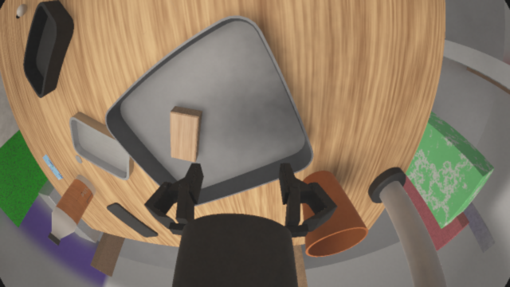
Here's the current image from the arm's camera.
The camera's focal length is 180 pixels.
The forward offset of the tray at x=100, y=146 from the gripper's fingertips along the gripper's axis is 75 mm.
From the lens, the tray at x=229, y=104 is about 200 mm away.
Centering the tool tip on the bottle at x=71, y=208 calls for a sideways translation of 372 mm to the left.
